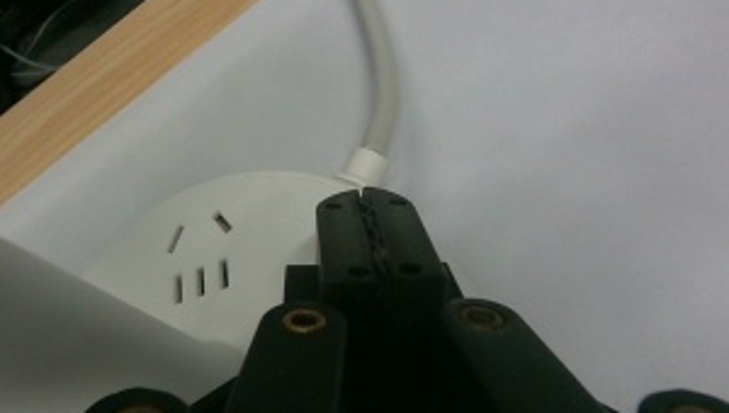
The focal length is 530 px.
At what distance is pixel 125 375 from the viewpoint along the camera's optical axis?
7.7 centimetres

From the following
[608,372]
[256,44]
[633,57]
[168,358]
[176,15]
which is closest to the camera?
[168,358]

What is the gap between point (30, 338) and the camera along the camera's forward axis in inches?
2.47

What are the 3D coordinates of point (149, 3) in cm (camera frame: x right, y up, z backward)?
(-11.9, 11.2, -28.2)

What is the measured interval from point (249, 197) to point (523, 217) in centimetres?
7.1

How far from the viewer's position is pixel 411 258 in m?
0.084

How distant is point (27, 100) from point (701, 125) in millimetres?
309

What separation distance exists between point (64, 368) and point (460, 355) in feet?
0.176

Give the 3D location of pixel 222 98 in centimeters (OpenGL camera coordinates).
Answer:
(-5.4, 4.1, -19.8)

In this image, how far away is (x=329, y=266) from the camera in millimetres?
82

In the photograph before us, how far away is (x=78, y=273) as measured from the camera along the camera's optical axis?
0.590 ft

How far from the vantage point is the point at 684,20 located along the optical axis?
0.154 metres

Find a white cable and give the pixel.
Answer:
(380,74)

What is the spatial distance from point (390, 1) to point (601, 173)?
99 mm

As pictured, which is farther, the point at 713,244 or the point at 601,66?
the point at 601,66

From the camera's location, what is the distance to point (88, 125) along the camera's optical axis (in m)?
0.247

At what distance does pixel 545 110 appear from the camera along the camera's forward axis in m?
0.154

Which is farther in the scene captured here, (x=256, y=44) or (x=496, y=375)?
(x=256, y=44)
